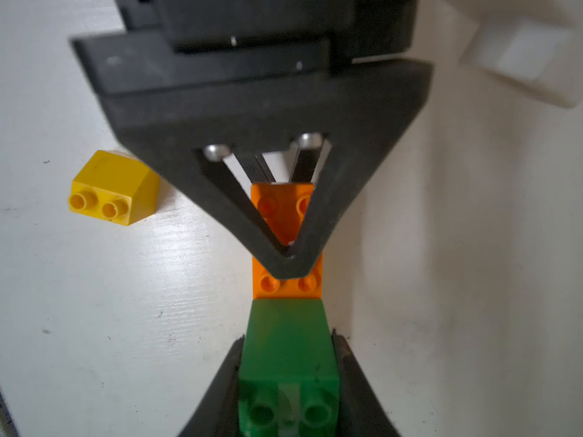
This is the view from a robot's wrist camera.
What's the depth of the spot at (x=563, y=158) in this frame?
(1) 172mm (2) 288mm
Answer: 1
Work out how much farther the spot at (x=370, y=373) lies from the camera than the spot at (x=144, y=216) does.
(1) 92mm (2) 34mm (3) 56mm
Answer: 3
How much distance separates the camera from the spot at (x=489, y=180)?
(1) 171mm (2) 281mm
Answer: 1
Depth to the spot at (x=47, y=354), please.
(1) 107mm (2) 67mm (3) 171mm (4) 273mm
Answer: 3
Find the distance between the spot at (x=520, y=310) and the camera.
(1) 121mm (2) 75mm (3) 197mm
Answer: 3
